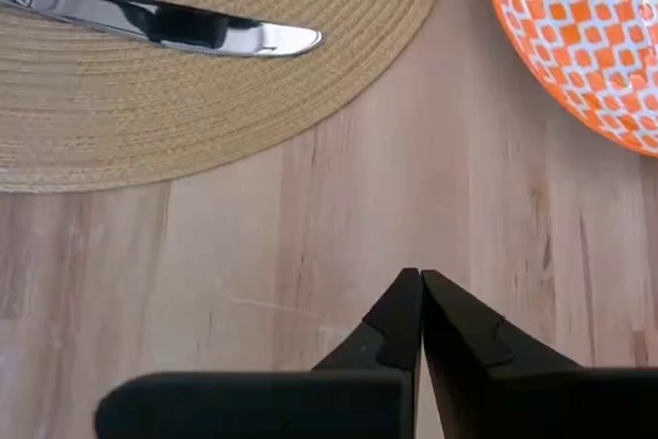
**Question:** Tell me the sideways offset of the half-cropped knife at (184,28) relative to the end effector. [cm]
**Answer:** Left 9.8 centimetres

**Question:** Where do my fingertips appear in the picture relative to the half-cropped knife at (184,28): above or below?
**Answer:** Below

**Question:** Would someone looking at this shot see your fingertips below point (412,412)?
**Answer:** No

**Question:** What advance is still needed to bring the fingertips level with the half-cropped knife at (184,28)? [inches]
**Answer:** Around 3.6 inches

